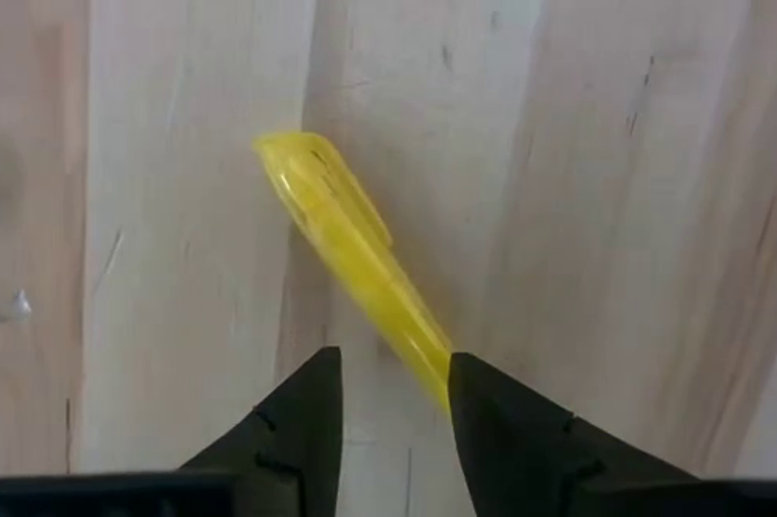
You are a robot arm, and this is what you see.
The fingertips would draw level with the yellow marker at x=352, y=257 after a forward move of 0.6 cm.
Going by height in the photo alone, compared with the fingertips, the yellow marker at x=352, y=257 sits higher.
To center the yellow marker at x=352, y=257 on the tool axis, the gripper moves 1.1 cm to the left and 2.4 cm up.
